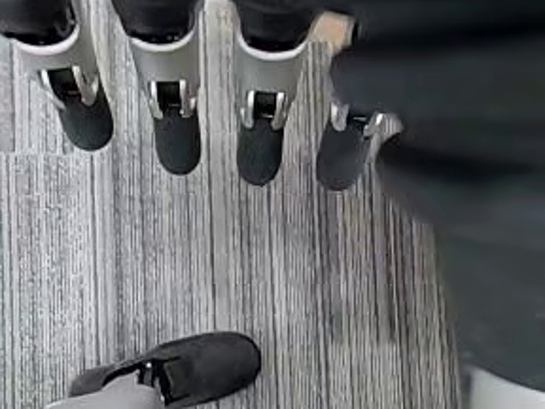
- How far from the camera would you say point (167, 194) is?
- about 59.8 cm
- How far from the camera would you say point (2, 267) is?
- about 54.4 cm
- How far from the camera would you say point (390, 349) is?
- about 62.0 cm
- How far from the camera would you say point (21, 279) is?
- about 54.6 cm
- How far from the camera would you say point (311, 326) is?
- about 60.3 cm
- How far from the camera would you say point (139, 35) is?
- about 15.1 cm
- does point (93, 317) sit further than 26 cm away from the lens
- yes
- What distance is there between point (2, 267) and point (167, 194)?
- about 17.4 cm
